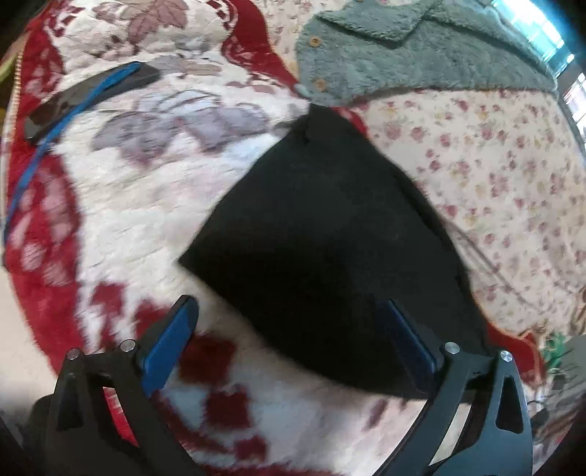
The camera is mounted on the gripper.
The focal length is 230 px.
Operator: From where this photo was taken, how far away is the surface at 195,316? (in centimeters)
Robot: 9.7 cm
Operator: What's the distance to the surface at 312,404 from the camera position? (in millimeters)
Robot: 105 mm
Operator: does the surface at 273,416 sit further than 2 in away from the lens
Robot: Yes
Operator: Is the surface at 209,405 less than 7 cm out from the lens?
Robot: No
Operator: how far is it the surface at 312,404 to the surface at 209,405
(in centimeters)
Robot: 5.8 cm
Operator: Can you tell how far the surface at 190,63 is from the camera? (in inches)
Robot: 8.9 in
